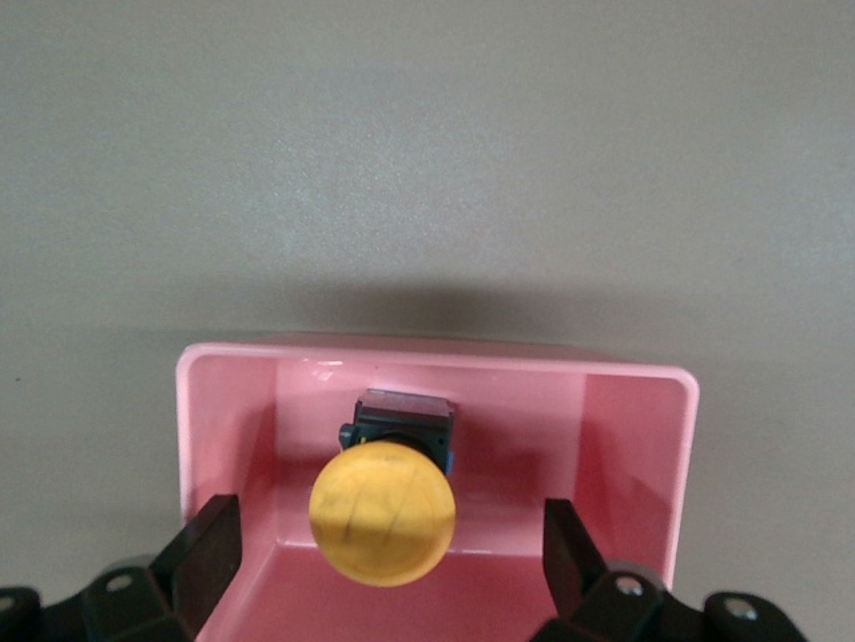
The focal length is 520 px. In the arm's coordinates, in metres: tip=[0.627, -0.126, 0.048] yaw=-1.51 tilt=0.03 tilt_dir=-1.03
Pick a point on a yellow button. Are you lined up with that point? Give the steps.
Yellow button: at (384, 516)
Where the gripper would land: (396, 511)
Error right in the image ~ -0.002 m
Error up in the image ~ 0.013 m
Image right, in the arm's axes = (cos(yaw), sin(yaw)) = (cos(-1.51), sin(-1.51)) = (0.061, -0.998)
Image up, in the arm's axes = (-sin(yaw), cos(yaw)) = (0.998, 0.061)
Move = error right * image right + error up * image up = -0.002 * (0.061, -0.998) + 0.013 * (0.998, 0.061) = (0.013, 0.003) m
New position = tip + move = (0.627, -0.126) + (0.013, 0.003) = (0.640, -0.123) m
Length of the move = sqrt(0.013**2 + 0.003**2) = 0.013 m
Lined up (within 0.02 m)? 0.013 < 0.02, so yes
